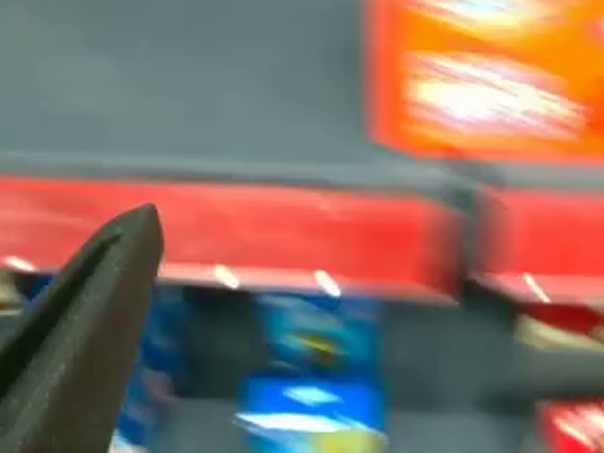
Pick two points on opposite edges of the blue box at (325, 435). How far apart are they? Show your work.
Real size ≈ 11.0 cm
Edges: (247, 432), (385, 439)
Size in pixels = √((385 − 247)² + (439 − 432)²) = 138 px
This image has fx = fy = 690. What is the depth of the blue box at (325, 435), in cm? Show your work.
Distance from the camera = focal length × real size / size in pixels = 690 × 11.0 / 138 = 55.0 cm
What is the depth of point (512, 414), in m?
0.666
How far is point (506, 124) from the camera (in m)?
0.278
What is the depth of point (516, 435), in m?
0.654
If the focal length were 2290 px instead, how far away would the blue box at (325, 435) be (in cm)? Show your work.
Distance from the camera = focal length × real size / size in pixels = 2290 × 11.0 / 138 = 182.5 cm
